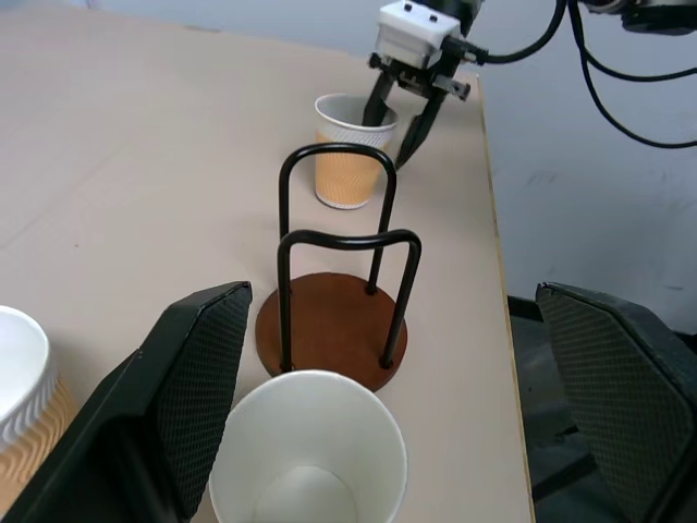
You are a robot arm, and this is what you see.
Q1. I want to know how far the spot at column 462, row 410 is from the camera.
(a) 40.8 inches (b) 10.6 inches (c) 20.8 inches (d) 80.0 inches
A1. b

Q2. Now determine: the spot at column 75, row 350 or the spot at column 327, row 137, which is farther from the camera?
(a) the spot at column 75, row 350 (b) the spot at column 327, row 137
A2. b

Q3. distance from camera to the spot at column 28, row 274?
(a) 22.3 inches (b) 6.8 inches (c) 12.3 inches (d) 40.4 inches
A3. c

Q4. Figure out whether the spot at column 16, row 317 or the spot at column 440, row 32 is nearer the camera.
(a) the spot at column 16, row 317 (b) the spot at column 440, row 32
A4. a

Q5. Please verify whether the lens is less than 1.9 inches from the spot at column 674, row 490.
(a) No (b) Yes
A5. a

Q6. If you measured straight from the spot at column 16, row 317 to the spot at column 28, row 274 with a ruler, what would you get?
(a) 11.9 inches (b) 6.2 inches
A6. b

